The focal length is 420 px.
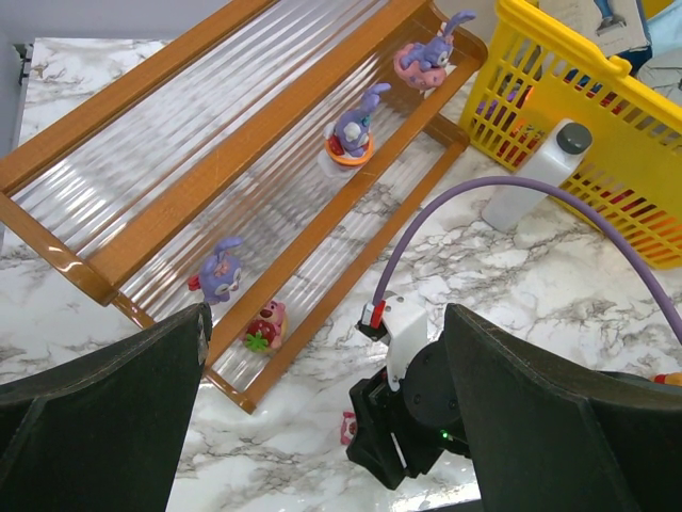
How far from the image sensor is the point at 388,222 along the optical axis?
566 millimetres

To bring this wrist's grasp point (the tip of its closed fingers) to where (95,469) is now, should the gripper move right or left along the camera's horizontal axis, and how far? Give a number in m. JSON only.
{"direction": "left", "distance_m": 0.043}

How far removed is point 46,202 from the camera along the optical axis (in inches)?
9.32

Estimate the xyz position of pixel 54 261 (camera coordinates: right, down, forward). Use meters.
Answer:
(-0.144, 0.000, 0.205)

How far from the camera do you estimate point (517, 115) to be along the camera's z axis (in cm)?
55.6

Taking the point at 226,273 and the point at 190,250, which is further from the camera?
the point at 190,250

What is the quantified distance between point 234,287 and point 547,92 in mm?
431

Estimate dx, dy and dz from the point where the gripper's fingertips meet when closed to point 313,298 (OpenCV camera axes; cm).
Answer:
(-3.2, 2.9, 38.8)

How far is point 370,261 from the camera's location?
543mm

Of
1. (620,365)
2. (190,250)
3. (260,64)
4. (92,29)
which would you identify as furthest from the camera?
(92,29)

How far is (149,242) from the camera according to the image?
0.787 feet

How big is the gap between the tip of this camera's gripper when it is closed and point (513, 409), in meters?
0.074

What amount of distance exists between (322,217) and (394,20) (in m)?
0.177

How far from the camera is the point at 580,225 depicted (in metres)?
0.637

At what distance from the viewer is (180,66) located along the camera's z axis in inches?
11.37

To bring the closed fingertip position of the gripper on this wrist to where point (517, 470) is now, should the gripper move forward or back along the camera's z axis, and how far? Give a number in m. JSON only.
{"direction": "back", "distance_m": 0.061}

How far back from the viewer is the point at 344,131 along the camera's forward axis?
366mm

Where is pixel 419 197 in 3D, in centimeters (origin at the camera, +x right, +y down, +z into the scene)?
(10.6, -8.9, 58.7)

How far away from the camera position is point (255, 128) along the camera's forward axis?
276 millimetres

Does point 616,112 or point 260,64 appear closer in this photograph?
point 260,64

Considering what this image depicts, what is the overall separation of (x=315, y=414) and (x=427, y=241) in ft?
0.906

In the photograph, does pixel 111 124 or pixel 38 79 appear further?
pixel 38 79

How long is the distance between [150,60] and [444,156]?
0.442 metres

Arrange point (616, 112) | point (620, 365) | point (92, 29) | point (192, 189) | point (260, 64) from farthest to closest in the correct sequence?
point (92, 29), point (620, 365), point (616, 112), point (260, 64), point (192, 189)

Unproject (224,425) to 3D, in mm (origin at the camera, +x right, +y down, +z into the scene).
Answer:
(-135, 185, 470)

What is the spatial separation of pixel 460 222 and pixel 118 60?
57.2cm

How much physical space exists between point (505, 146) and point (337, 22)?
0.370 meters
